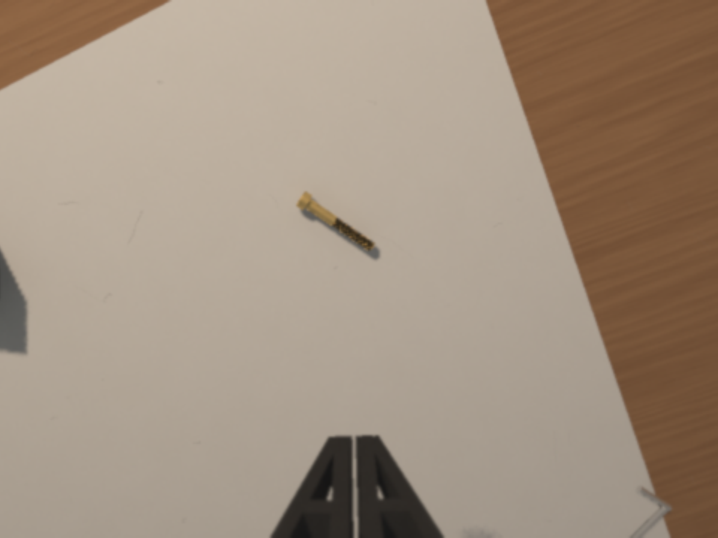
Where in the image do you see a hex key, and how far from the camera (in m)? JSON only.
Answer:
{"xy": [654, 516], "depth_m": 0.271}

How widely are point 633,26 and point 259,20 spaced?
0.492ft

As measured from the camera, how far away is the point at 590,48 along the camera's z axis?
20.9 centimetres

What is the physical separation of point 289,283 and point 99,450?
13.2cm

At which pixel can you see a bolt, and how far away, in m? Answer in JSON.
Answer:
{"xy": [334, 220], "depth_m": 0.218}

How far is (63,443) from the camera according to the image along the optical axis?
0.825 ft

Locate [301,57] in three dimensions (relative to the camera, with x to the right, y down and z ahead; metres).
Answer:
(-0.023, -0.086, 0.206)

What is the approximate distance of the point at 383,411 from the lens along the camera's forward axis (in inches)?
9.91

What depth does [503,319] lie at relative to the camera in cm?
24.0

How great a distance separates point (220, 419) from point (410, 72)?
184 millimetres

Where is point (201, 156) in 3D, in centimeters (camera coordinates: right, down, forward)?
(-6.7, -4.8, 21.5)

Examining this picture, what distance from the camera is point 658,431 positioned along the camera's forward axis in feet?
0.851

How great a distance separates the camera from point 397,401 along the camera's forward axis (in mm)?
250

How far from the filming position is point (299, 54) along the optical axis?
20.5 centimetres

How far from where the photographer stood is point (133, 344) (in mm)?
238

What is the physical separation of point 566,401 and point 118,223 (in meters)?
0.227
